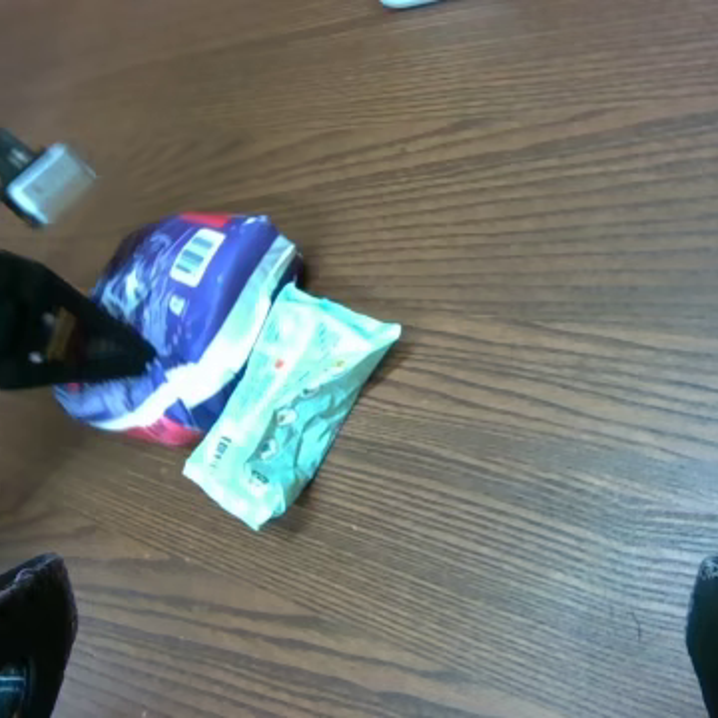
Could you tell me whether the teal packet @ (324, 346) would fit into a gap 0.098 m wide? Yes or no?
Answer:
yes
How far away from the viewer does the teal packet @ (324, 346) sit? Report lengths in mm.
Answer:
about 330 mm
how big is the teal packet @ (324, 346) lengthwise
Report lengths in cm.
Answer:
about 11.9 cm
